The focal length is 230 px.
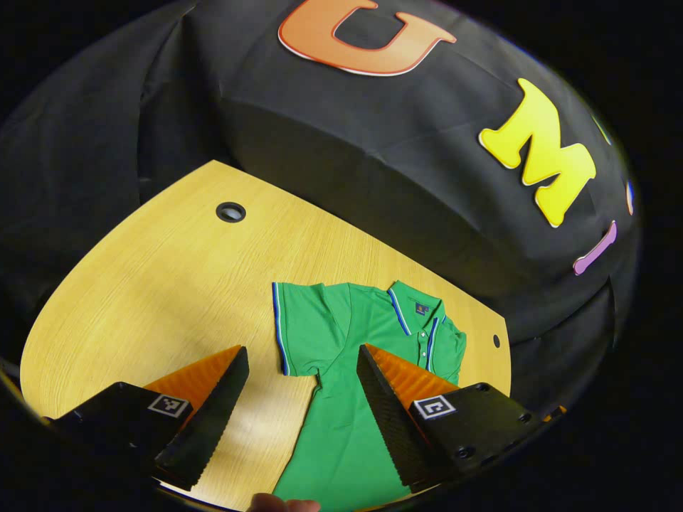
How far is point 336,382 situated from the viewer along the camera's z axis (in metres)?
0.25

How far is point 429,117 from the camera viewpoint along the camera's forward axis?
11.83 inches

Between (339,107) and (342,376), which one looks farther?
(339,107)

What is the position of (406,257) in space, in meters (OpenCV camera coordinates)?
(0.158, 0.004, 0.535)

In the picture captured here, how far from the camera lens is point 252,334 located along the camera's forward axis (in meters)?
0.24

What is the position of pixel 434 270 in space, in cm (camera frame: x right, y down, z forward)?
(24.8, 4.2, 56.8)

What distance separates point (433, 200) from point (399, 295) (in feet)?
0.71

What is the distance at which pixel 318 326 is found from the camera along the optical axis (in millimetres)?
292

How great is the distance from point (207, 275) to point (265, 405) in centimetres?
19.6

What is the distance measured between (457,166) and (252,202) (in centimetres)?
39.1

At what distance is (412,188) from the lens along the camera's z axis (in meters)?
0.40

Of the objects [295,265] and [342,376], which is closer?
[342,376]

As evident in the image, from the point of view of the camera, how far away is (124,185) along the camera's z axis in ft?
1.13

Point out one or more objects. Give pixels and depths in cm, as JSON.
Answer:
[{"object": "green short-sleeved polo shirt", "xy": [348, 368], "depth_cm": 27.1}]

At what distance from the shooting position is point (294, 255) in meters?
0.36

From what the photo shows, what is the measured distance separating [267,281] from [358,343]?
16.4 cm

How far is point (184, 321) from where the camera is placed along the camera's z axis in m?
0.20

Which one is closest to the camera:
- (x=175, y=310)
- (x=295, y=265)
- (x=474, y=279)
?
(x=175, y=310)
